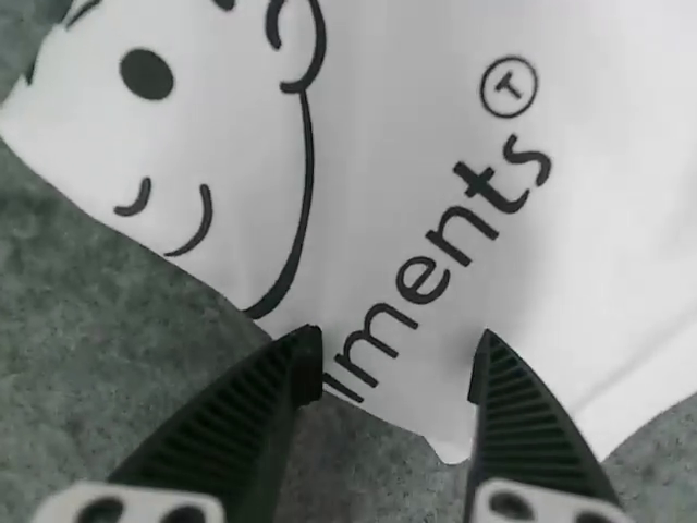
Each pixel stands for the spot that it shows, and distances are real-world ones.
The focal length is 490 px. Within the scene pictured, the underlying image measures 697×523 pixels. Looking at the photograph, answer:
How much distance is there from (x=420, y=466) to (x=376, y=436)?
0.02m

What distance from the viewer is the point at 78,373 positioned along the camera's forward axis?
0.17m

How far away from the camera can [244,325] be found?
0.17 m

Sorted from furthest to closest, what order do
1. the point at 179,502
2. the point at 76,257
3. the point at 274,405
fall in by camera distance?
the point at 76,257 → the point at 274,405 → the point at 179,502

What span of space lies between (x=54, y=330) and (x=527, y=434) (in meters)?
0.16

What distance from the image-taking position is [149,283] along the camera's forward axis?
0.17 m

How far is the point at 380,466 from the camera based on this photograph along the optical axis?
0.615 feet

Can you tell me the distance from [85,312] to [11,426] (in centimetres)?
5.3

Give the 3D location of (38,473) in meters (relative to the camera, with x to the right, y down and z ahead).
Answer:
(-0.119, 0.079, 0.182)

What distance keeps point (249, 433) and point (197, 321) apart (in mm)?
89

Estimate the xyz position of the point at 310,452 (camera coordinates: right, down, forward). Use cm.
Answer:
(-1.8, 7.2, 18.5)

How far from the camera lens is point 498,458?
0.281 ft

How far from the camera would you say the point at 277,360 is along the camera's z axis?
0.11 meters

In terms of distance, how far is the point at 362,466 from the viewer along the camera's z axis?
0.19m

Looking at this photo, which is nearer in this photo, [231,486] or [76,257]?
[231,486]

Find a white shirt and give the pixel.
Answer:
(457,143)

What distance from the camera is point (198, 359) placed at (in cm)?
17.6

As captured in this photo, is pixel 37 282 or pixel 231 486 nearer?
pixel 231 486
